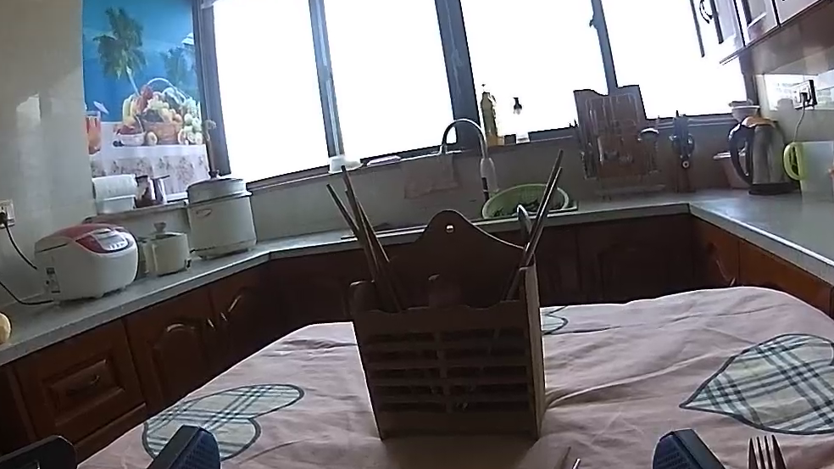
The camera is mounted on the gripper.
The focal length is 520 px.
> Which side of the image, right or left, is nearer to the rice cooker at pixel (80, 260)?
left
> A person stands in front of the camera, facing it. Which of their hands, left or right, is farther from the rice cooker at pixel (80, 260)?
left
